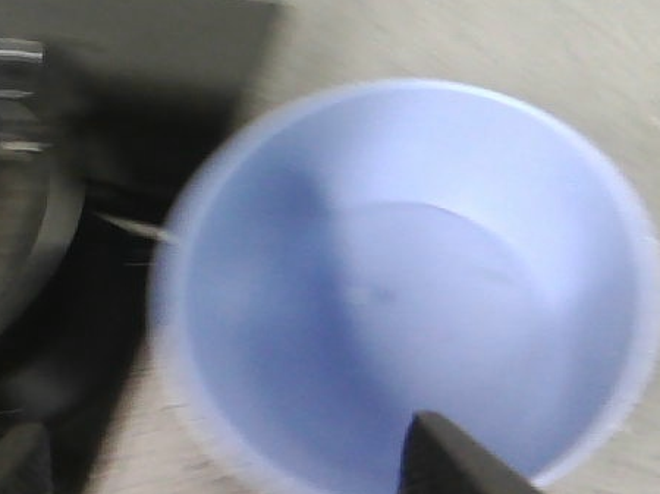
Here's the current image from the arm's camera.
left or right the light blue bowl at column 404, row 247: right
